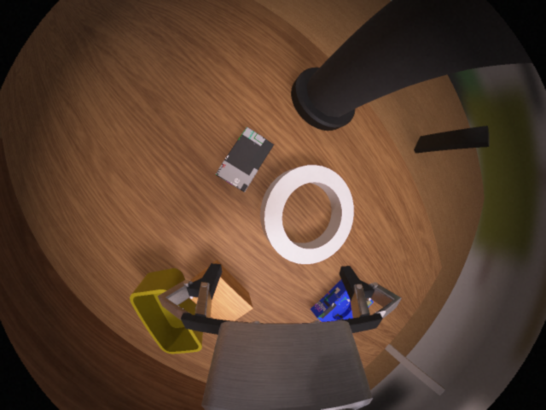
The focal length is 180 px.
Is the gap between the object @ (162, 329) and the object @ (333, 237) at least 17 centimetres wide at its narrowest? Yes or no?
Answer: no
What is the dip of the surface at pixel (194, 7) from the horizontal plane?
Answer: 0°
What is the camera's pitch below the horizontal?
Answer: 74°
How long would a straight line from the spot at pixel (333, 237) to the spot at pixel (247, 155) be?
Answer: 14 centimetres
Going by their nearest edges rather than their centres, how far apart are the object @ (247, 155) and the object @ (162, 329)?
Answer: 12 centimetres
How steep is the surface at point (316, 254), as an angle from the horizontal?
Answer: 0°
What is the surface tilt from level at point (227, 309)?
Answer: 0°
